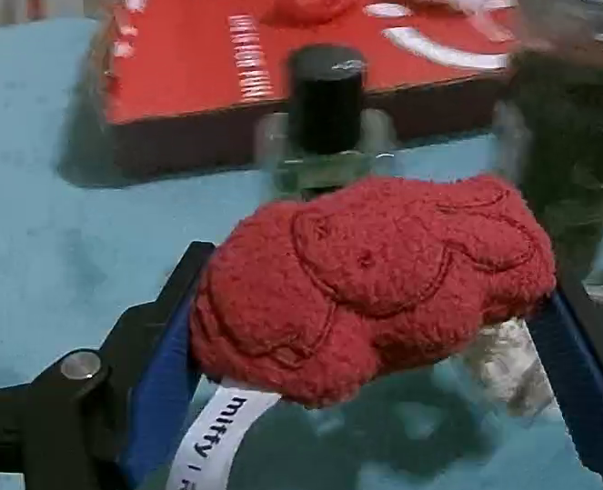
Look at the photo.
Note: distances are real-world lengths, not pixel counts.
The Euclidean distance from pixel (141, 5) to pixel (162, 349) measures 0.341 meters.
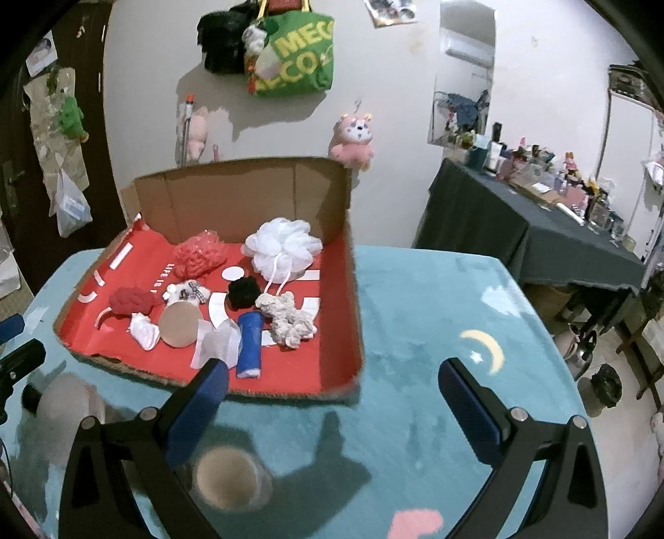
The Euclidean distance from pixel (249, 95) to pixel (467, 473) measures 1.292 meters.
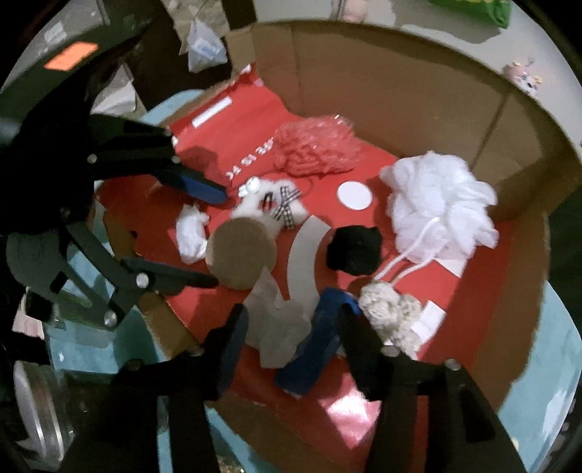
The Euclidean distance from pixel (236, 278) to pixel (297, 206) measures 0.072 meters.
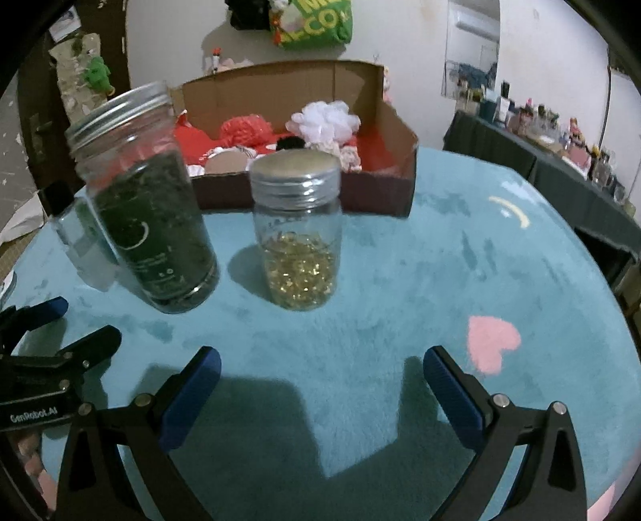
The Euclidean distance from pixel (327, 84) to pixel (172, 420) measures 0.439 meters.
